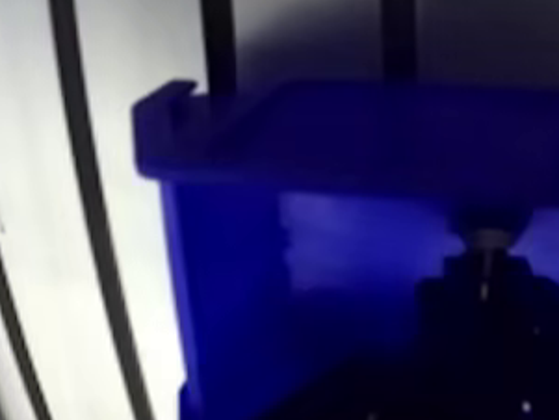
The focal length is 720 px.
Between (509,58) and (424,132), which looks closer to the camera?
(424,132)

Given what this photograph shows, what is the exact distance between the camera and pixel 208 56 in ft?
0.652

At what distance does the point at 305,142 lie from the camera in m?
0.143

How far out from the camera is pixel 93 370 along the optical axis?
25.7 cm

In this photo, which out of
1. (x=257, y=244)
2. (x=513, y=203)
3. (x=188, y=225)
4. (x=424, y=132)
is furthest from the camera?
(x=257, y=244)

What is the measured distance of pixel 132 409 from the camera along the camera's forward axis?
0.859ft

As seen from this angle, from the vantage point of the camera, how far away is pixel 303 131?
14.8 centimetres

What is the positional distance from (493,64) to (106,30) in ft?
0.360

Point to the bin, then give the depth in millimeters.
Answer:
[318,138], 144 millimeters

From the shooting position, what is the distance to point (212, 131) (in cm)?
15.1

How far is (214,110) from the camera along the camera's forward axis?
0.164 meters

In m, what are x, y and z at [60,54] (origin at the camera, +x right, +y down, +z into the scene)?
(-0.068, -0.047, 0.209)

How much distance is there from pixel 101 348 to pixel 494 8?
0.578 ft

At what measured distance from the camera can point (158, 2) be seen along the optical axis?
193 millimetres

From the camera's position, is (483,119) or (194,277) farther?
(194,277)

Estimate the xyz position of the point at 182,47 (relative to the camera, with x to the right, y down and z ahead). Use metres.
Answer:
(-0.028, -0.046, 0.197)

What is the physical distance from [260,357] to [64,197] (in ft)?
0.275

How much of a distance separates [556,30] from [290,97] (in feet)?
0.232
